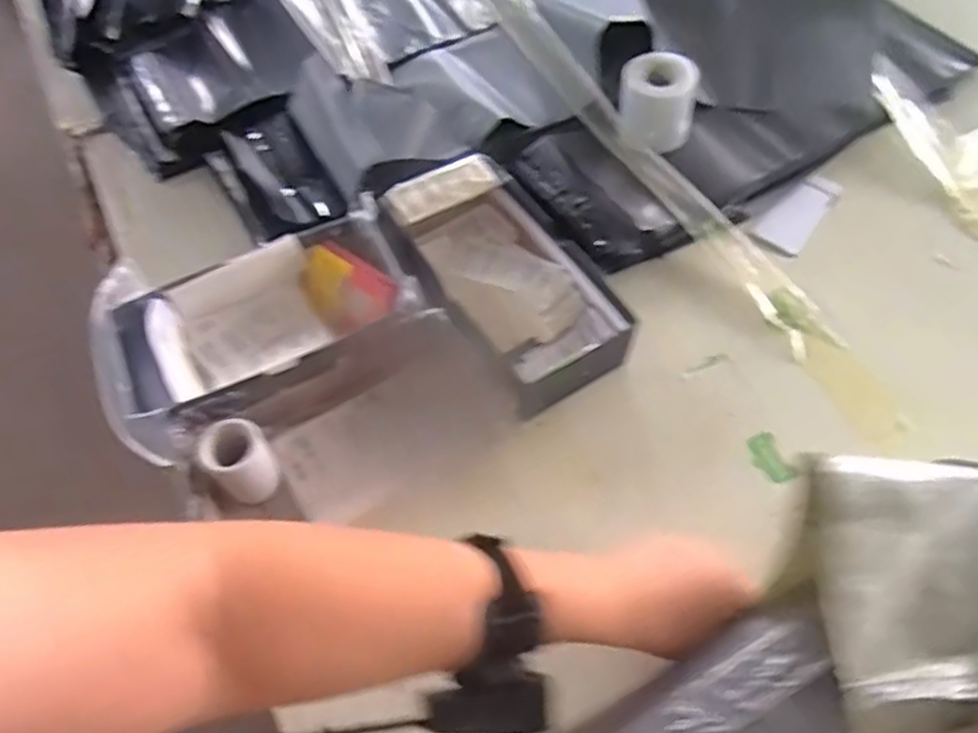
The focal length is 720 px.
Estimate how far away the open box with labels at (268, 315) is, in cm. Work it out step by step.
Opposite edges: (105, 410), (440, 306)
Real size ≈ 27.3 cm
Size in the image = √((440 − 105)² + (410 − 306)²) = 351 px
Depth = focal length × real size / size in the image = 720 × 27.3 / 351 = 56.0 cm
